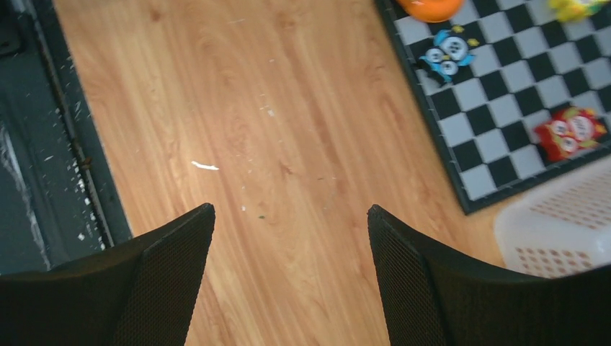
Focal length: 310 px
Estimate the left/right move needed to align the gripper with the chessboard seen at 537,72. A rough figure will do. right 31 cm
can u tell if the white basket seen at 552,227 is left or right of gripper right
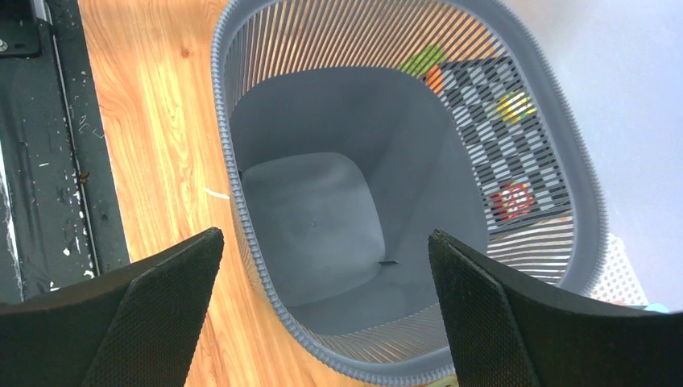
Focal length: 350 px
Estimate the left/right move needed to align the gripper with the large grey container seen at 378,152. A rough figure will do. right 6 cm
